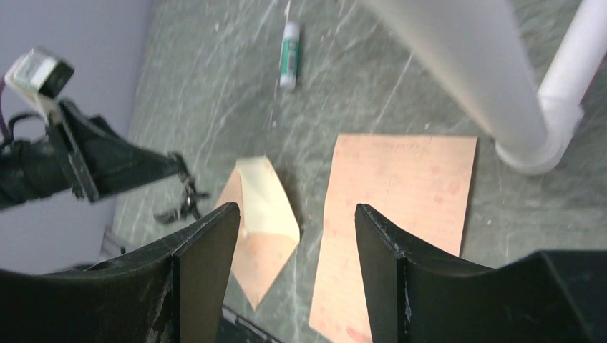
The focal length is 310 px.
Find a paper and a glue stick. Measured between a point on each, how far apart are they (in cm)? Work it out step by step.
Paper: at (268, 234), depth ~ 39.0 cm
Glue stick: at (289, 55), depth ~ 38.7 cm
Offset across the image ~ 22.5 cm
Depth offset = 39.0 - 38.7 = 0.3 cm
Total distance = sqrt(offset across the image**2 + depth offset**2) = sqrt(22.5**2 + 0.3**2) = 22.5 cm
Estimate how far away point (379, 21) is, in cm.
32.7
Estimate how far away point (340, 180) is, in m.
0.332
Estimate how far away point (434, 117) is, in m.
0.276
